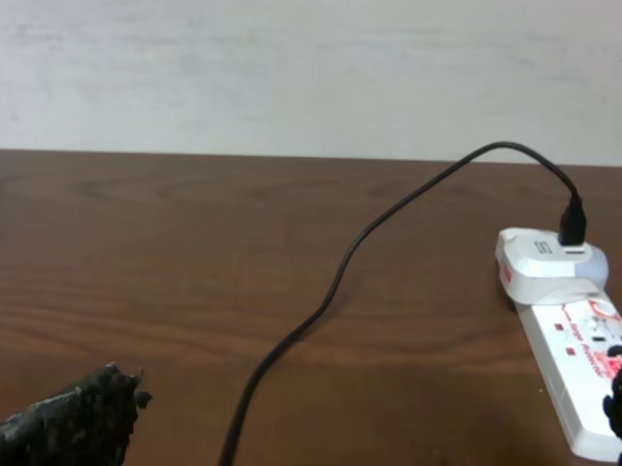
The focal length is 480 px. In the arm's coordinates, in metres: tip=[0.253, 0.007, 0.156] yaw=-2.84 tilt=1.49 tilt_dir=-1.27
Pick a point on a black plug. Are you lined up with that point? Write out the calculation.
Black plug: at (573, 227)
Where the gripper would land if lowered straight down: below the picture
Gap right in the picture ≈ 0.149 m
Gap up in the picture ≈ 0.233 m
Picture right, in the arm's axes = (cos(yaw), sin(yaw)) = (cos(-2.84), sin(-2.84)) = (-0.955, -0.297)
Picture up, in the arm's axes = (-sin(yaw), cos(yaw)) = (0.297, -0.955)
Move = gap right × picture right + gap up × picture up = 0.149 × (-0.955, -0.297) + 0.233 × (0.297, -0.955) = (-0.073, -0.267) m
New position = tip + move = (0.253, 0.007) + (-0.073, -0.267) = (0.180, -0.260) m
Length of the move = √((-0.073)² + (-0.267)²) = 0.277 m
Lined up (within 0.02 m)? 0.277 ≥ 0.02, so no
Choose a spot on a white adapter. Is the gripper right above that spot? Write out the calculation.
White adapter: at (552, 276)
Where the gripper would land if lowered straight down: below the picture
Gap right in the picture ≈ 0.131 m
Gap up in the picture ≈ 0.209 m
Picture right, in the arm's axes = (cos(yaw), sin(yaw)) = (cos(-2.84), sin(-2.84)) = (-0.955, -0.297)
Picture up, in the arm's axes = (-sin(yaw), cos(yaw)) = (0.297, -0.955)
Move = gap right × picture right + gap up × picture up = 0.131 × (-0.955, -0.297) + 0.209 × (0.297, -0.955) = (-0.063, -0.239) m
New position = tip + move = (0.253, 0.007) + (-0.063, -0.239) = (0.190, -0.232) m
Length of the move = √((-0.063)² + (-0.239)²) = 0.247 m
Lined up (within 0.02 m)? 0.247 ≥ 0.02, so no
